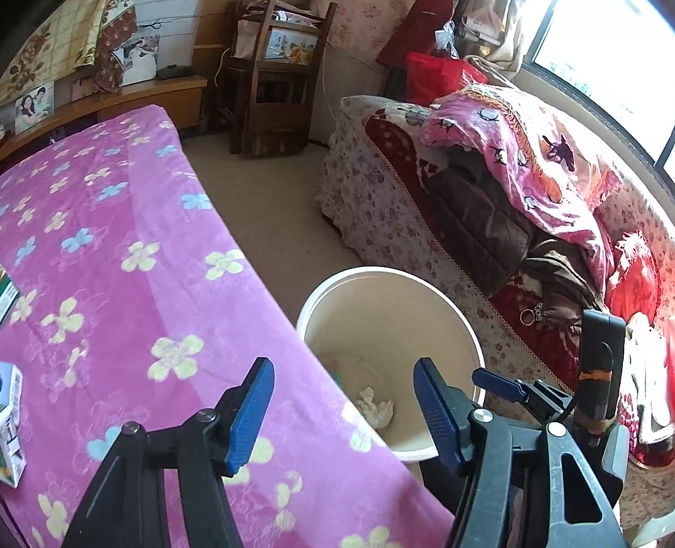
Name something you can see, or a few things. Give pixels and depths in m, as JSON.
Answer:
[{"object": "wooden chair", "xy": [276, 79], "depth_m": 1.072}, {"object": "pink flowered bedspread", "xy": [122, 255], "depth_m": 0.189}, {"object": "tissue", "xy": [376, 407], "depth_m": 0.470}, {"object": "floral sofa", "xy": [387, 211], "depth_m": 0.729}]

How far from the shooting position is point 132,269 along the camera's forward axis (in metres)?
0.18

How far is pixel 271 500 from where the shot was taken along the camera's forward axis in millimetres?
111

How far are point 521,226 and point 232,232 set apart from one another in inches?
33.65

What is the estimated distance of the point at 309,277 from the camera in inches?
32.87

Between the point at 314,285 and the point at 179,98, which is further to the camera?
the point at 179,98

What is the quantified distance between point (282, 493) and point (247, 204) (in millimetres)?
1024

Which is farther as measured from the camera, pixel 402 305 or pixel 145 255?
pixel 402 305

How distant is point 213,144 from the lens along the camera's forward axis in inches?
50.93

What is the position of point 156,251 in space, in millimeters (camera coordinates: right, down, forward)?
(-162, -23, 204)

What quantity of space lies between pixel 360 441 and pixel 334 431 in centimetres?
1.9

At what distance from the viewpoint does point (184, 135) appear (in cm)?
126.9

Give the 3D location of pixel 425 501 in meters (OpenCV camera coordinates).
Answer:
(0.059, 0.153, 0.127)

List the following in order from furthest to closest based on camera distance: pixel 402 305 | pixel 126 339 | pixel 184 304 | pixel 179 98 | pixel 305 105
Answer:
pixel 305 105, pixel 179 98, pixel 402 305, pixel 184 304, pixel 126 339

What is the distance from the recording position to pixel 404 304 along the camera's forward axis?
42.0cm

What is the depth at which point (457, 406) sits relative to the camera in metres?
0.08

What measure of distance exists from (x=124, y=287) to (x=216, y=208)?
86.2 centimetres

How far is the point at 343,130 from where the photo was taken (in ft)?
2.53
